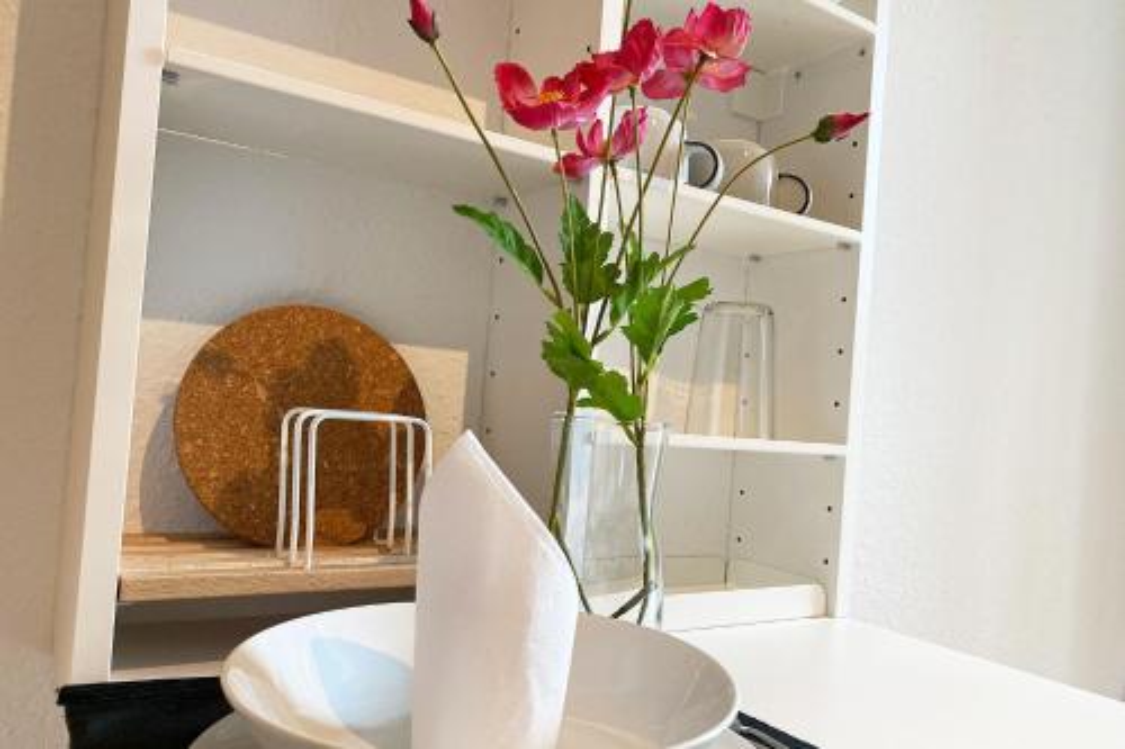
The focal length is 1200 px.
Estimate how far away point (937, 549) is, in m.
1.399
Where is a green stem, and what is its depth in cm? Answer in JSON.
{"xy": [500, 172], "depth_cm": 74.1}
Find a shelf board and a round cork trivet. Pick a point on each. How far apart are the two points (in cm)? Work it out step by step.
Shelf board: at (336, 127), depth ≈ 79.4 cm
Round cork trivet: at (257, 410), depth ≈ 85.0 cm
Difference across the image ≈ 20.0 cm
Depth difference = 85.0 - 79.4 = 5.6 cm
Straight-line distance = sqrt(difference across the image^2 + depth difference^2) = sqrt(20.0^2 + 5.6^2) = 20.8 cm
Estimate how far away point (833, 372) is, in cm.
102.7
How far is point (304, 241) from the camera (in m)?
0.891
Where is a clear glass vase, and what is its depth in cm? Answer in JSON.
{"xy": [613, 513], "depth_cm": 75.3}
